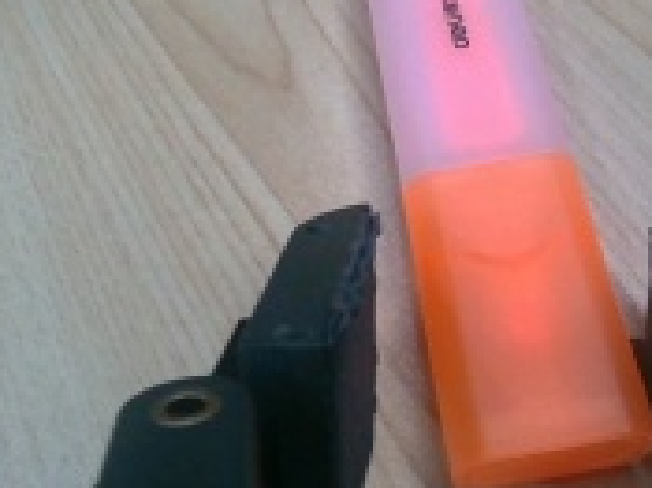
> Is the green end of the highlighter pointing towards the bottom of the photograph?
The end towards the bottom of the photograph is orange, not green.
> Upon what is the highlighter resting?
On a light wood-grain surface.
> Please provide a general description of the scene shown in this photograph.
A highlighter with a translucent pink body and an orange end lies on a surface with a light wood-grain pattern. A dark gripper finger extends into view from the lower left, beside the highlighter. Part of another dark object is visible at the right edge.
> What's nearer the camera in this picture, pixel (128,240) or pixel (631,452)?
pixel (631,452)
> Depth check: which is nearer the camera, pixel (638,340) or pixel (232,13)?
pixel (638,340)
